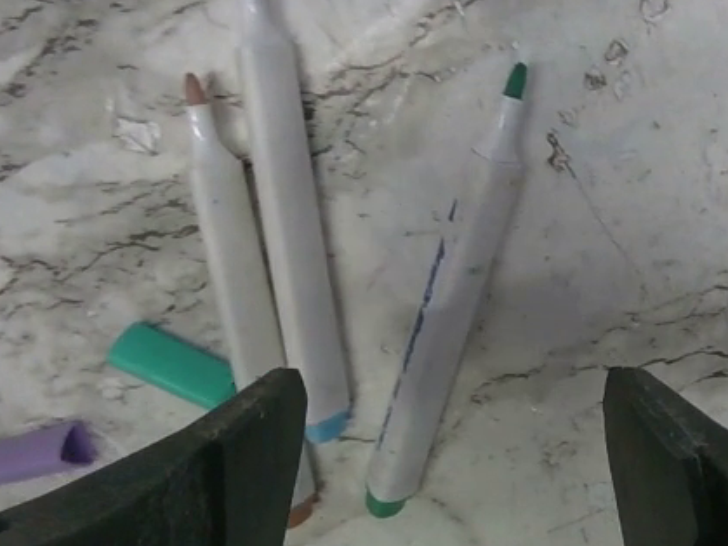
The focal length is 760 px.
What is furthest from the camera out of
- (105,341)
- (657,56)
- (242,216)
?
(105,341)

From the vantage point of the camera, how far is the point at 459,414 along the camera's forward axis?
0.601 feet

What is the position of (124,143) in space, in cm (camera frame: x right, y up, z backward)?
(-5.6, 3.1, -19.1)

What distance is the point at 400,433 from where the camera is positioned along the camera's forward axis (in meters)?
0.182

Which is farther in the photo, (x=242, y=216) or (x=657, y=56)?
(x=242, y=216)

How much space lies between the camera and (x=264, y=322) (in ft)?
0.614

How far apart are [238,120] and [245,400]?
0.252 ft

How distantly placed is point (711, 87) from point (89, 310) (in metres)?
0.160

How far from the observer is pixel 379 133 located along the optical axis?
171mm

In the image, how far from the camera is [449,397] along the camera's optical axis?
0.600 ft

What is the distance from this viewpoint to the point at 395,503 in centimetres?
18.7

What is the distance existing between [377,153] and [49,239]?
89 millimetres

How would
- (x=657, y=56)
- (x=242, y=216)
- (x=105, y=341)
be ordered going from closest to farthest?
(x=657, y=56), (x=242, y=216), (x=105, y=341)

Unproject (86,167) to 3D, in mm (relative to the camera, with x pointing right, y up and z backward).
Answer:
(-66, 25, -196)

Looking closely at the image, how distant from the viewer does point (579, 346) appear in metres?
0.169

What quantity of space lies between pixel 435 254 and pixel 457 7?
54 mm

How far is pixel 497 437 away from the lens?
0.182 m

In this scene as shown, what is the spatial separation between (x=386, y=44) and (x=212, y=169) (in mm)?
48

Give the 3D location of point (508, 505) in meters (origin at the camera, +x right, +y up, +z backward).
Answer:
(0.036, -0.059, -0.186)

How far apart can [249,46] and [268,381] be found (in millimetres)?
74

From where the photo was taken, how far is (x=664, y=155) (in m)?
0.153

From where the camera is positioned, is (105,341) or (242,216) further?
(105,341)

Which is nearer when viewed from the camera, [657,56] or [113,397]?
[657,56]
